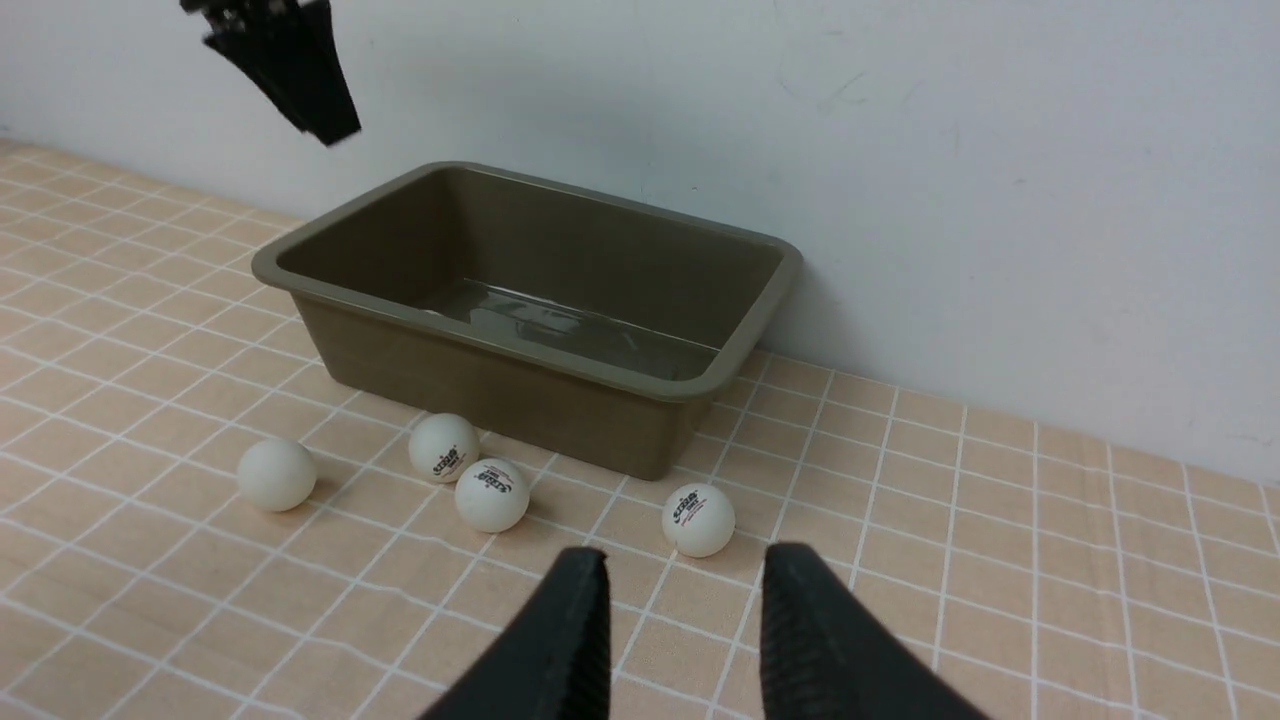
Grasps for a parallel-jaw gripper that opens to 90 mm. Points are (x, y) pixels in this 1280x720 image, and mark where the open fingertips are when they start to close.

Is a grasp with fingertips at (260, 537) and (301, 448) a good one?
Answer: Yes

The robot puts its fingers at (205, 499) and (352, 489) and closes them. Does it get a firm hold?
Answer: Yes

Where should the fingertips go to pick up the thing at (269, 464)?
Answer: [[204, 493], [355, 483]]

